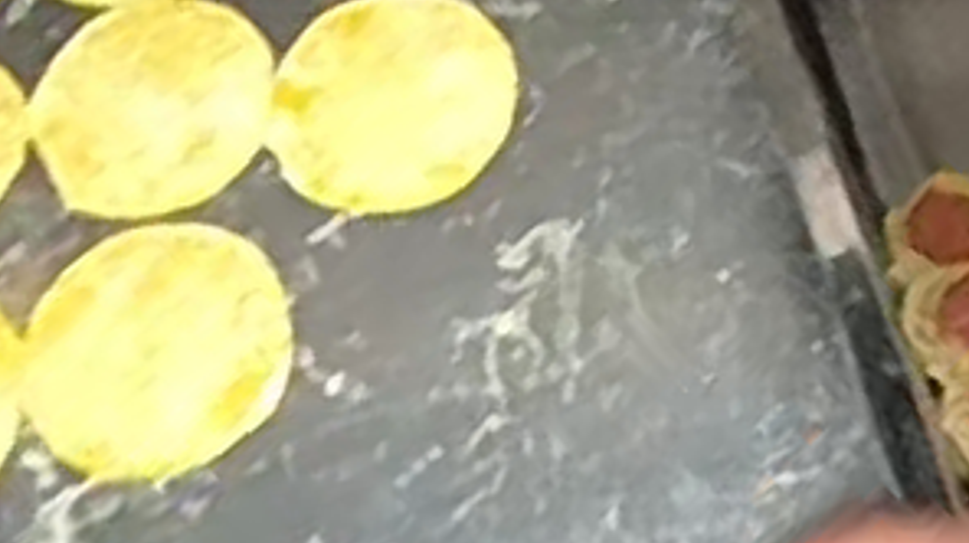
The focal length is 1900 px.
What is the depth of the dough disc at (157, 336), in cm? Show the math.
Edges: (22, 348), (295, 348)
True size ≈ 8.5 cm
Size in the image = 295 − 22 = 273 px
Distance from the camera = focal length × true size / size in the image = 1900 × 8.5 / 273 = 59.2 cm
